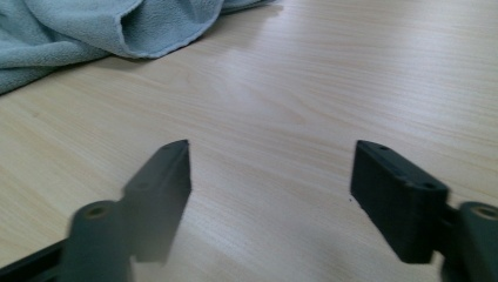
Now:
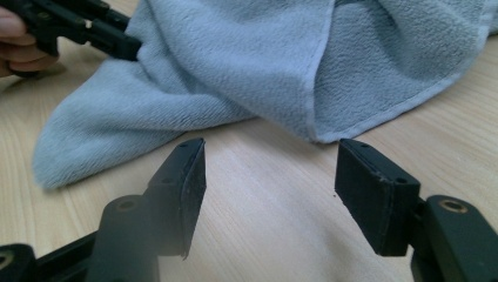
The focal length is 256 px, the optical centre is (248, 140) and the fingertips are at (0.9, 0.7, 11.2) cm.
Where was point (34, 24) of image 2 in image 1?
out of view
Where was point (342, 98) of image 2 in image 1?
[157, 38]
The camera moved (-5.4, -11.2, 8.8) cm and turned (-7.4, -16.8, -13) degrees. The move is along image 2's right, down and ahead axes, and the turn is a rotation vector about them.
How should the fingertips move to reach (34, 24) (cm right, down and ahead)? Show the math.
In image 1: out of view, so can't triangulate
Depth by eye ≈ 20.6 cm
Right of the camera ≈ -17.4 cm
Down from the camera ≈ -9.5 cm
Offset = (right, down, depth) - fingertips = (-17.4, -9.5, 20.6) - (0.9, 0.7, 11.2) = (-18.3, -10.2, 9.4) cm
Would the fingertips close on that exact spot? no
